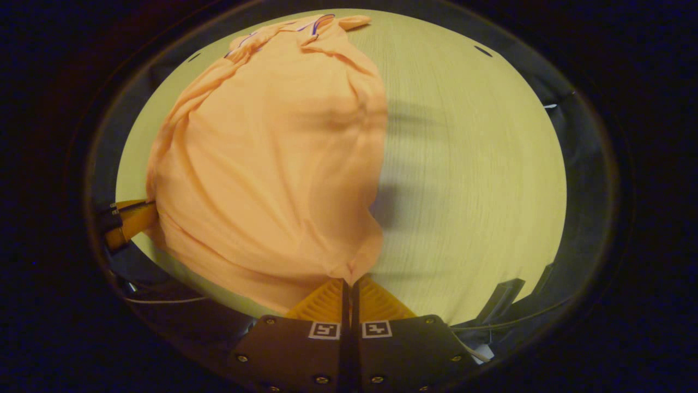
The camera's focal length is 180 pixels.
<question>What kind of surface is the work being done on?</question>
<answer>a light wooden table</answer>
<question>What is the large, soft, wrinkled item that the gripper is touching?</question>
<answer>a piece of clothing, likely a shirt</answer>
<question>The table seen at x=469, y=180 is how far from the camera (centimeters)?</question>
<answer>12.9</answer>
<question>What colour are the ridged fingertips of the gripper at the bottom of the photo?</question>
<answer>yellow-orange</answer>
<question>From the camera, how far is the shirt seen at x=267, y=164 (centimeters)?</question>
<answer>12.5</answer>
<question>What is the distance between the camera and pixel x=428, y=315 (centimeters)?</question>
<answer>6.3</answer>
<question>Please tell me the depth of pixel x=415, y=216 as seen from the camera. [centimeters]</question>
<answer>13.0</answer>
